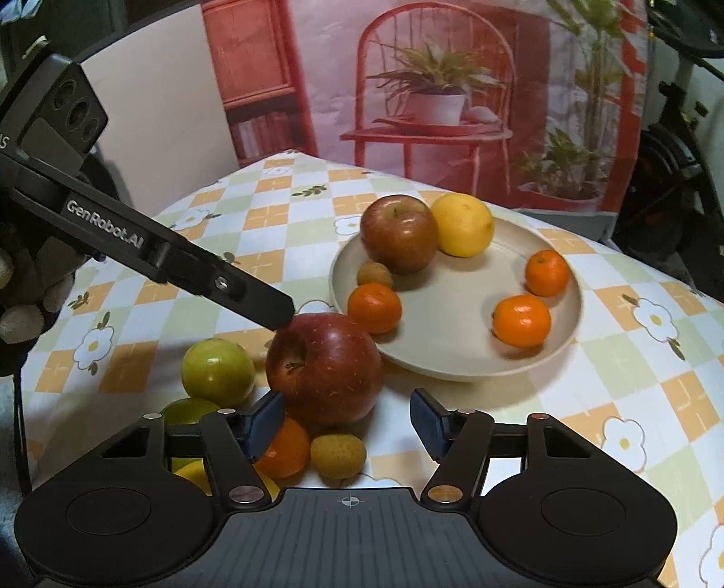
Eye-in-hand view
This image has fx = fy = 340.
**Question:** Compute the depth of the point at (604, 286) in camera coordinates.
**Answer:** Around 9.7 inches.

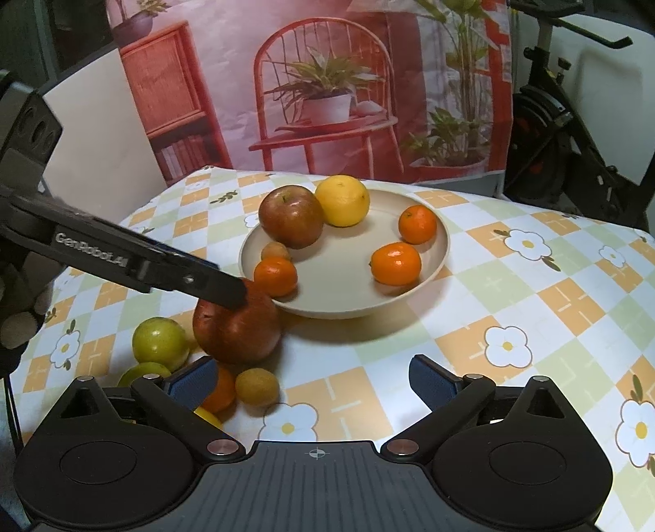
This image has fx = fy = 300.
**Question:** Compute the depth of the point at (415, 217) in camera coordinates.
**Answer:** Around 10.5 inches.

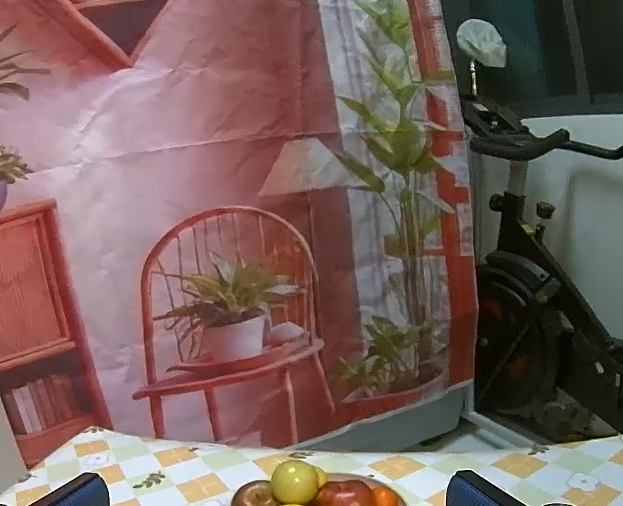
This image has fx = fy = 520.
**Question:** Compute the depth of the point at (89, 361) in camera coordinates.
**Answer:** Around 38.0 inches.

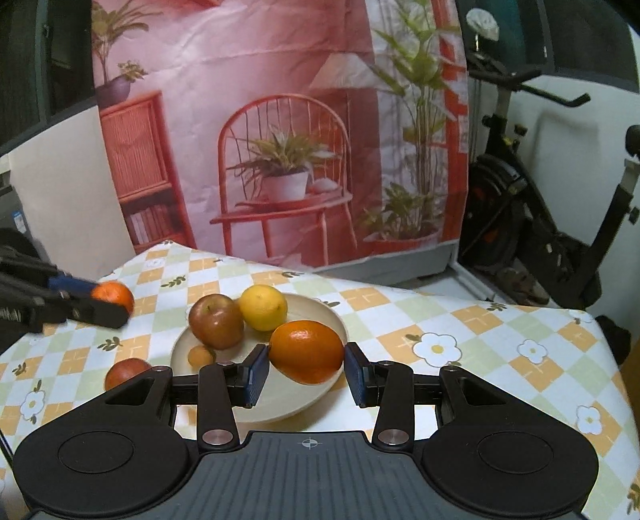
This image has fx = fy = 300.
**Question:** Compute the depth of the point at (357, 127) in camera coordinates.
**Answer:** Around 33.4 inches.

